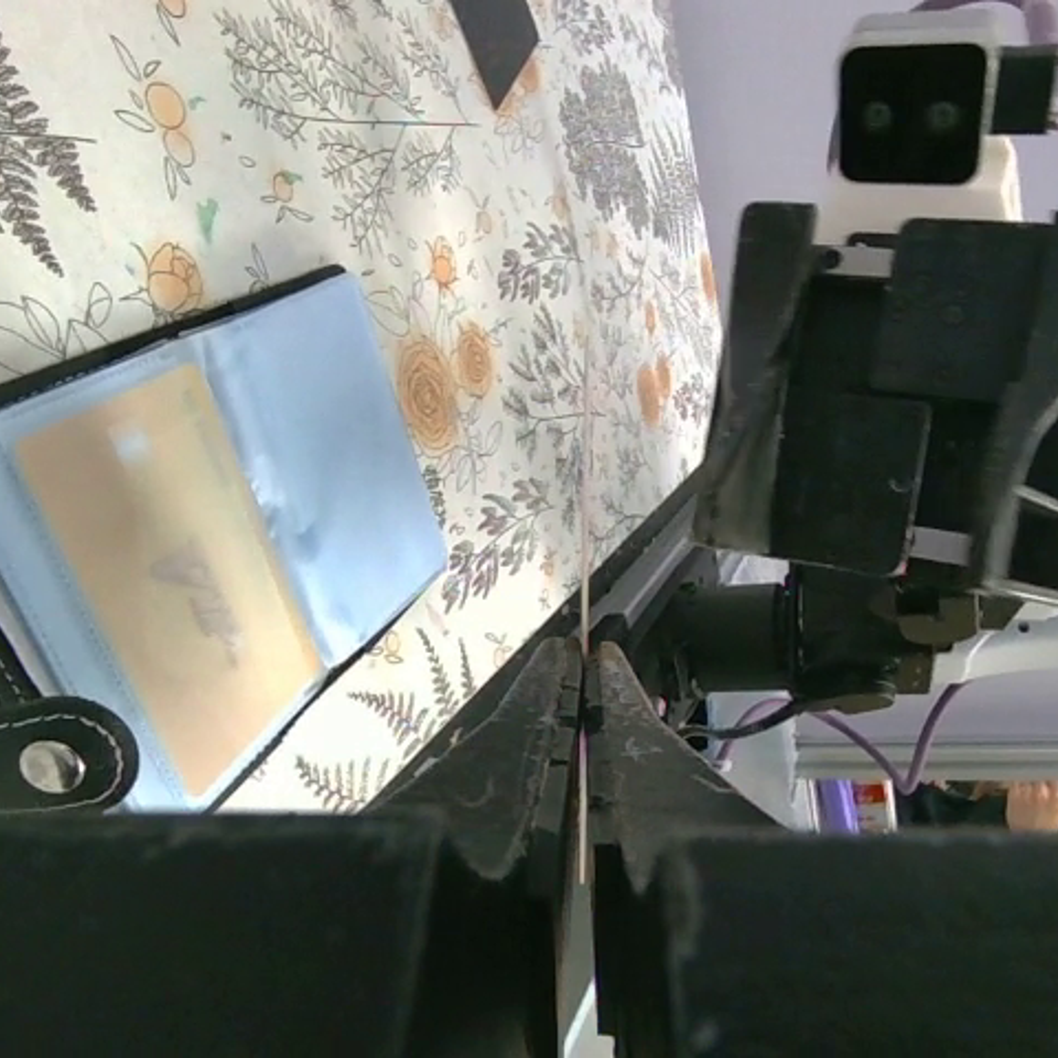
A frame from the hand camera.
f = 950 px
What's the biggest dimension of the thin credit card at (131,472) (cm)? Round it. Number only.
9
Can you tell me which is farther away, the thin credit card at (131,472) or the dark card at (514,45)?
dark card
